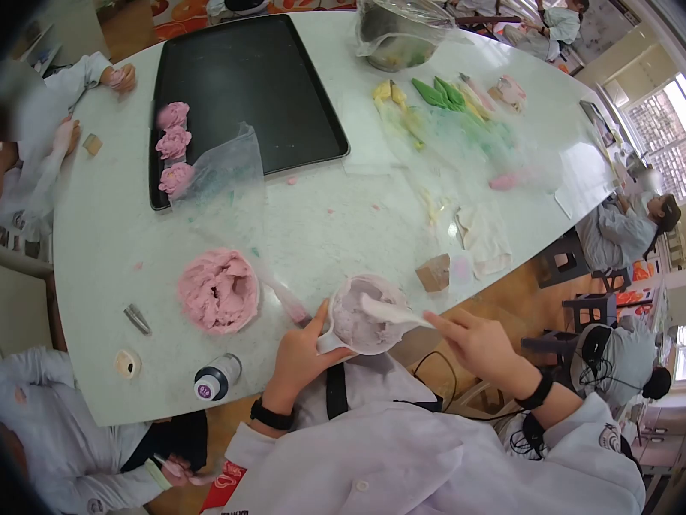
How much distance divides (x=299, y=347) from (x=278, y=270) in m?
0.145

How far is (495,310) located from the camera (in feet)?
4.824

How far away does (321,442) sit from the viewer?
0.219 m

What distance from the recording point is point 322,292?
43.8cm

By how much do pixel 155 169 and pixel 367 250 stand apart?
0.440 m

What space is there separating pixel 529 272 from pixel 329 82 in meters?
1.714

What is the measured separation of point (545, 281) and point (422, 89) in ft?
5.658

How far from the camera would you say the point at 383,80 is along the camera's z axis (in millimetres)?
555

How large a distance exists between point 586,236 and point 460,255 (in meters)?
1.482

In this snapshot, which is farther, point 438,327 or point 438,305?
point 438,305

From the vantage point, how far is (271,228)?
17.17 inches

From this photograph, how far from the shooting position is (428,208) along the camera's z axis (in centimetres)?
50.1

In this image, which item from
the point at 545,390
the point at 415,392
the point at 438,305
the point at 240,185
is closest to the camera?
the point at 545,390

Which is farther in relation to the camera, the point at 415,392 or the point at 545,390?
the point at 415,392

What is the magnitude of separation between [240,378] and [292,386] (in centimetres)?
11.3

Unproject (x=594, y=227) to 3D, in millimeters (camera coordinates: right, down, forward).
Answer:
(1531, -171, 1057)

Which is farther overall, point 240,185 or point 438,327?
point 240,185

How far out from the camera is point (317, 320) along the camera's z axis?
361mm

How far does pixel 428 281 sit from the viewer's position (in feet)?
1.462

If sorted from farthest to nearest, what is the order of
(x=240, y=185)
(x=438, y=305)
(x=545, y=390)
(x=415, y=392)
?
(x=438, y=305) → (x=415, y=392) → (x=240, y=185) → (x=545, y=390)

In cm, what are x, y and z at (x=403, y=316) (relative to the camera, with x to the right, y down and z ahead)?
(8.0, 7.9, 34.1)

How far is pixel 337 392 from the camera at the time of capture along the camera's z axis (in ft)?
1.240

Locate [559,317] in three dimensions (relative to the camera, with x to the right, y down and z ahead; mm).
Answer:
(1770, 514, 1600)
